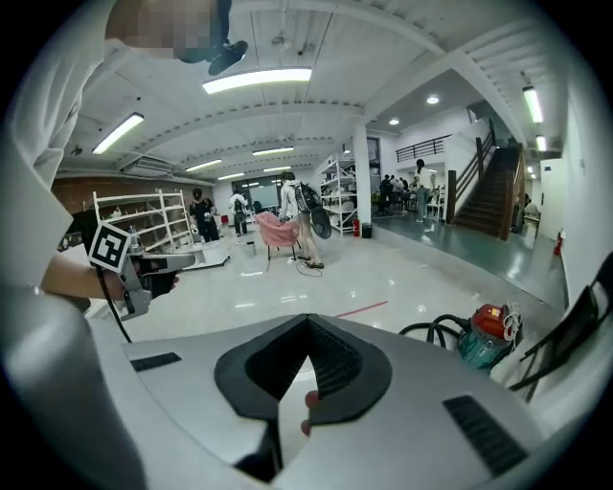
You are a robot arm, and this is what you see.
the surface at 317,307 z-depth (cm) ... 135.3
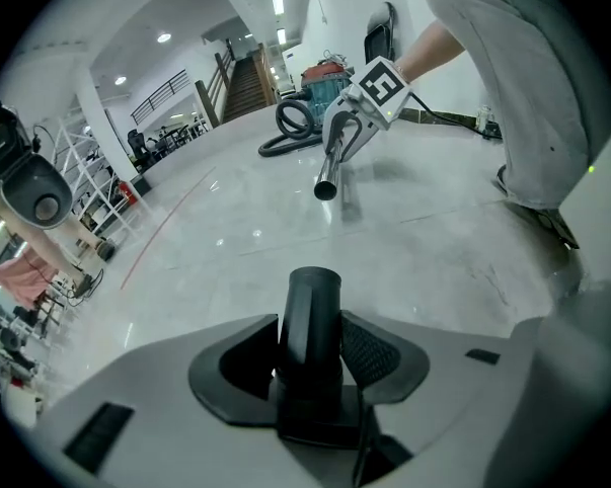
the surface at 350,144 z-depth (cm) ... 26.2
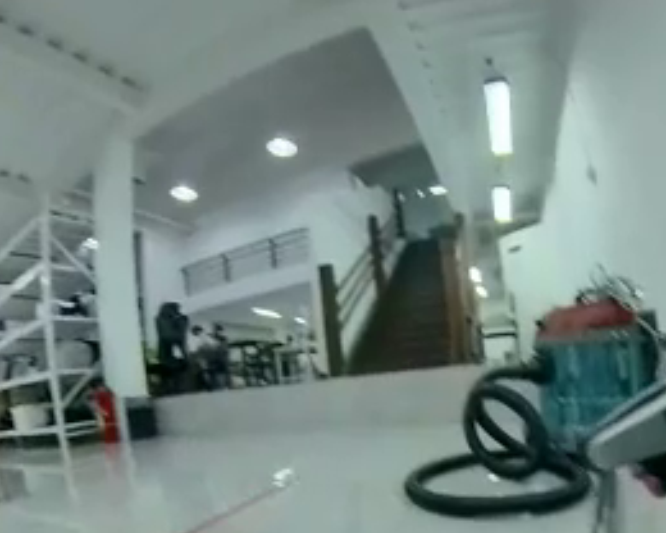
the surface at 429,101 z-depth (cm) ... 361.7
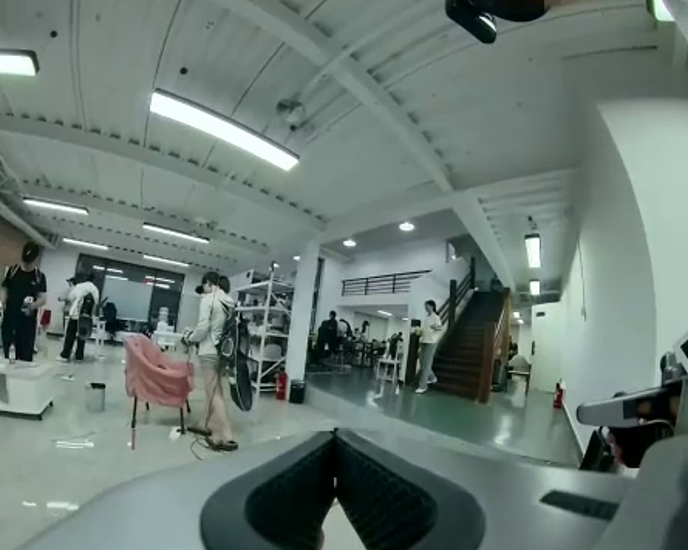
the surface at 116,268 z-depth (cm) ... 381.9
